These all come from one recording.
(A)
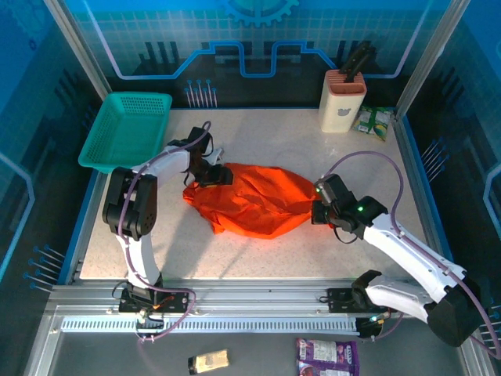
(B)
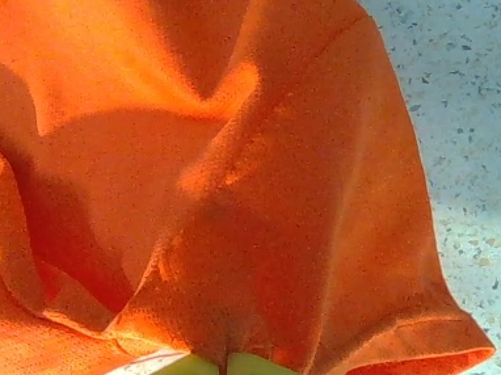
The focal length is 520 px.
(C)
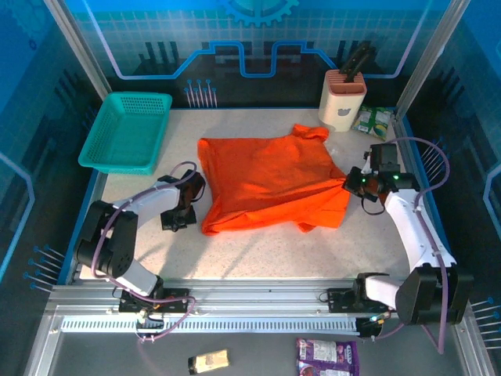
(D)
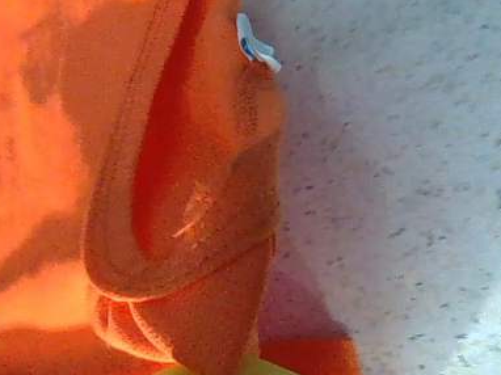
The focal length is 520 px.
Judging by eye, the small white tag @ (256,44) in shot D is 8.8 inches from the camera.
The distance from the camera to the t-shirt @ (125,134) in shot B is 7.8 inches.
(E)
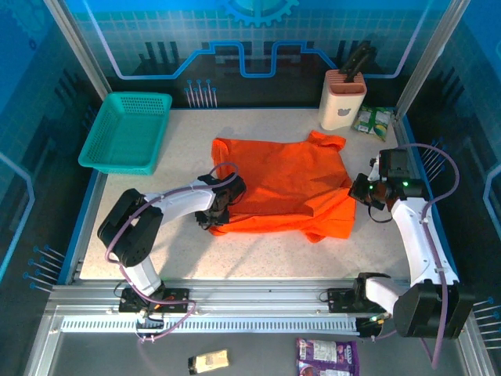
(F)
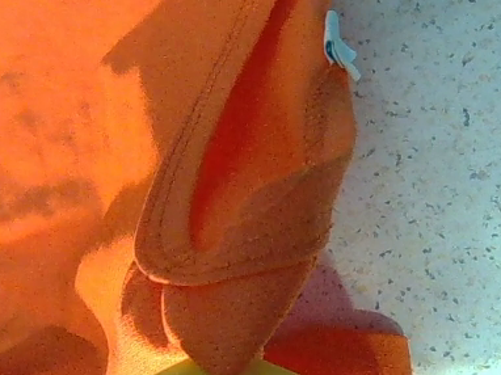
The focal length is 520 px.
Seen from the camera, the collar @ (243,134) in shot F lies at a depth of 7.8 inches.
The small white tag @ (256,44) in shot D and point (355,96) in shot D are 2.0 inches apart.
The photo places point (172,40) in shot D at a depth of 9.0 inches.
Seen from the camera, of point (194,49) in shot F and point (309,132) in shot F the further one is point (194,49) in shot F.
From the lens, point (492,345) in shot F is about 8.8 inches away.
